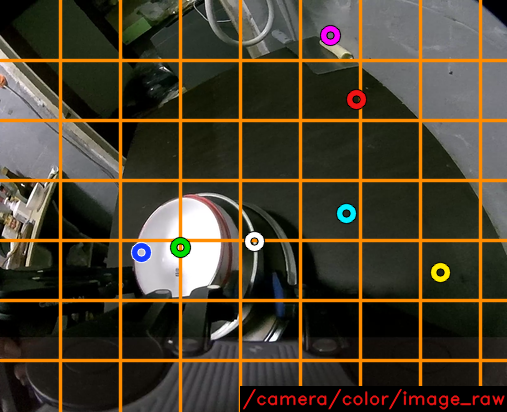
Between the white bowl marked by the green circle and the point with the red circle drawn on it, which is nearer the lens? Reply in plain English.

It looks like the white bowl marked by the green circle is nearer.

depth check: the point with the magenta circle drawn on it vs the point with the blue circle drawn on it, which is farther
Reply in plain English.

That's the point with the magenta circle drawn on it.

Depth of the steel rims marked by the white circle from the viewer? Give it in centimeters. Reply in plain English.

Around 13.8 centimetres.

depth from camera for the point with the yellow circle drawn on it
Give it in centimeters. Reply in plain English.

I'd estimate 14.5 centimetres.

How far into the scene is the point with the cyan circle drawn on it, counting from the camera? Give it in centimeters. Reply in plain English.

The depth is 20.3 centimetres.

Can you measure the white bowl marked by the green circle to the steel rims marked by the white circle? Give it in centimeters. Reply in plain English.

Around 5.4 centimetres.

